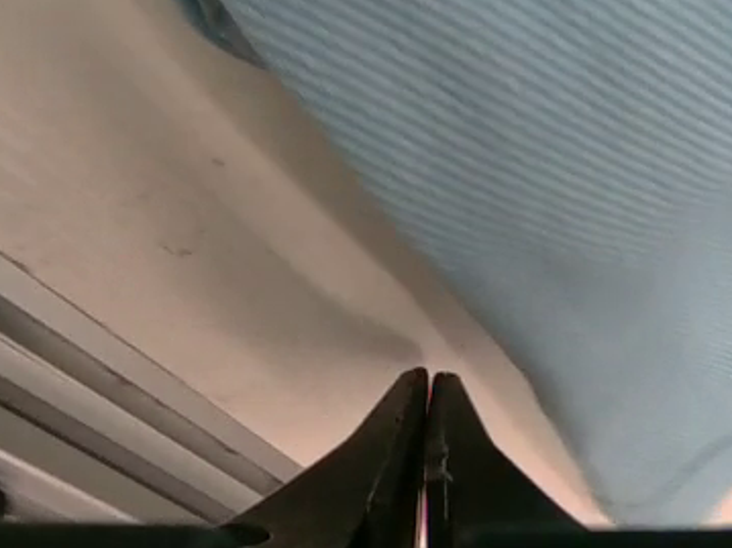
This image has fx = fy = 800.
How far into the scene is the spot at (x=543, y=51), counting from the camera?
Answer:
7.5 cm.
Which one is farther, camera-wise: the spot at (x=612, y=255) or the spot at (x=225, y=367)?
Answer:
The spot at (x=225, y=367).
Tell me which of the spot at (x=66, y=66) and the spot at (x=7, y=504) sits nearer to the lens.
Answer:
The spot at (x=66, y=66).
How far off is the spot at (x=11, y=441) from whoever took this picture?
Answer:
16.5 cm.
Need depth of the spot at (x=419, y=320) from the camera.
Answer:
14.7 cm.
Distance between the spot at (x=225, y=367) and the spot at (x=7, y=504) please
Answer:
6.6 cm.
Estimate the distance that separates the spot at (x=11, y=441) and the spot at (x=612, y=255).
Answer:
12.7 cm.
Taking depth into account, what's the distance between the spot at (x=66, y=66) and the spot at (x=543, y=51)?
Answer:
6.6 cm.
